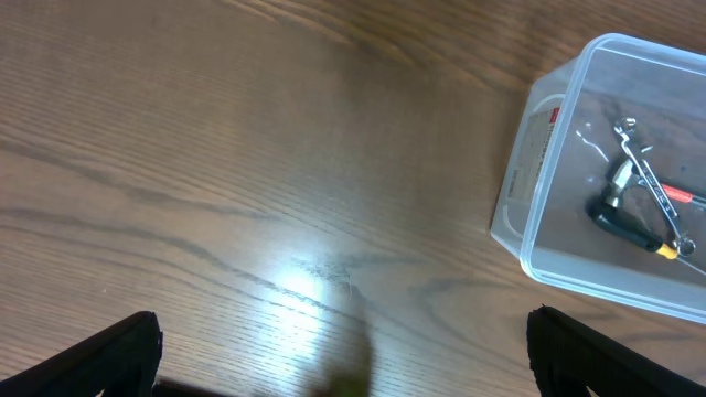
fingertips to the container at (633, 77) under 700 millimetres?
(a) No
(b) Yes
b
